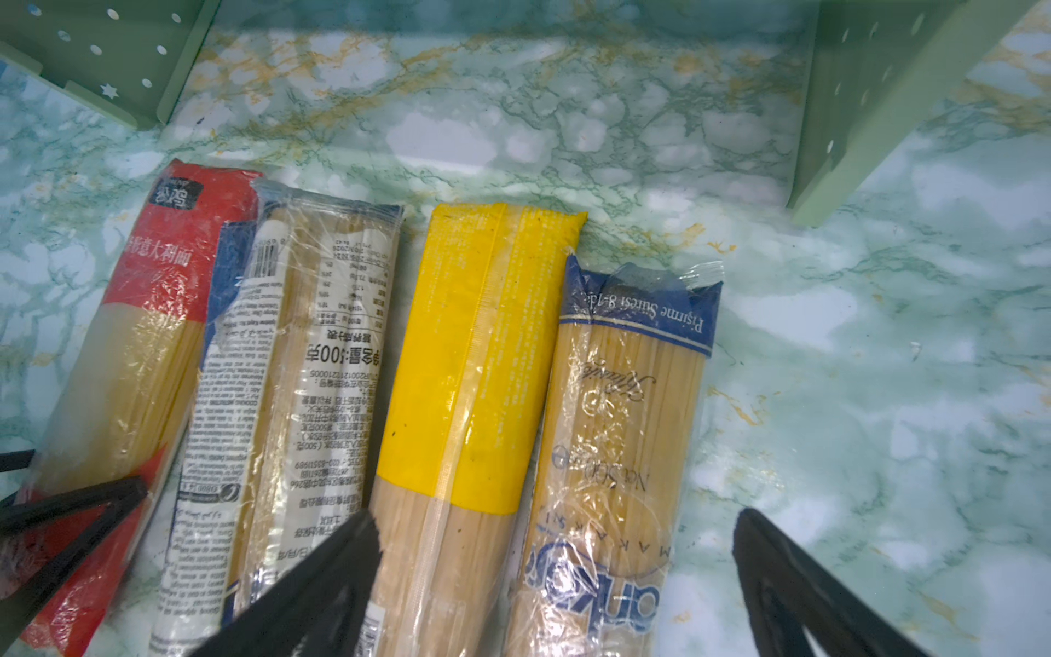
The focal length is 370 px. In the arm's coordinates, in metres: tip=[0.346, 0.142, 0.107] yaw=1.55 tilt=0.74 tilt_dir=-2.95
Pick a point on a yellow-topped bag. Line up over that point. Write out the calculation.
Yellow-topped bag: at (483, 318)
Where the gripper would land: (579, 485)
Gap right in the picture ~ -0.046 m
Gap up in the picture ~ 0.071 m
Picture right, in the arm's axes = (cos(yaw), sin(yaw)) = (cos(1.55), sin(1.55)) = (0.021, 1.000)
Picture up, in the arm's axes = (-sin(yaw), cos(yaw)) = (-1.000, 0.021)
Move = gap right * picture right + gap up * picture up = -0.046 * (0.021, 1.000) + 0.071 * (-1.000, 0.021) = (-0.072, -0.045) m
Target = tip + move = (0.346, 0.142) + (-0.072, -0.045) = (0.274, 0.097) m
Distance to move = sqrt((-0.072)**2 + (-0.045)**2) = 0.085 m
Lined up before moving (within 0.02 m)? 0.085 >= 0.02, so no
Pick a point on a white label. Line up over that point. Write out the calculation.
White label: at (326, 455)
Where the gripper would land: (579, 485)
Gap right in the picture ~ -0.120 m
Gap up in the picture ~ 0.011 m
Picture right, in the arm's axes = (cos(yaw), sin(yaw)) = (cos(1.55), sin(1.55)) = (0.021, 1.000)
Picture up, in the arm's axes = (-sin(yaw), cos(yaw)) = (-1.000, 0.021)
Move = gap right * picture right + gap up * picture up = -0.120 * (0.021, 1.000) + 0.011 * (-1.000, 0.021) = (-0.014, -0.120) m
Target = tip + move = (0.346, 0.142) + (-0.014, -0.120) = (0.332, 0.022) m
Distance to move = sqrt((-0.014)**2 + (-0.120)**2) = 0.121 m
Lined up before moving (within 0.02 m)? 0.121 >= 0.02, so no
